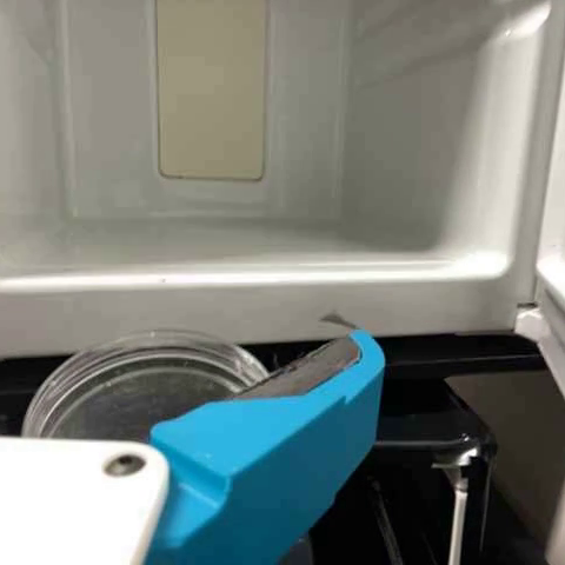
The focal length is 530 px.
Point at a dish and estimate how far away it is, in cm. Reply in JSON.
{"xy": [143, 394], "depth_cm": 23.1}
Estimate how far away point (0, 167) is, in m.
0.262
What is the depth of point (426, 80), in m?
0.383
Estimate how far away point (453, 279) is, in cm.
29.0
